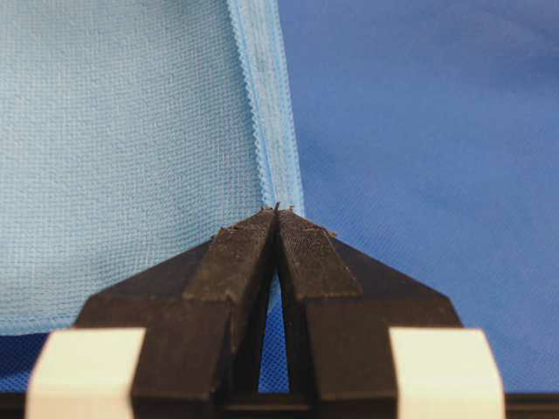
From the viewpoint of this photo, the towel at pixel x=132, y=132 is 8 inches away.
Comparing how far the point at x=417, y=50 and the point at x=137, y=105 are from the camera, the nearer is the point at x=137, y=105.
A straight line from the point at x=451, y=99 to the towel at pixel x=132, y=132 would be 5 inches long.
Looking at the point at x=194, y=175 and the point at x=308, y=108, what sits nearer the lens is the point at x=194, y=175.
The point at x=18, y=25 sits 8 inches from the camera.
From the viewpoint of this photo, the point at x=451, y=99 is 9 inches away.
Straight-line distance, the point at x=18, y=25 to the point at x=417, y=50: 6 inches.
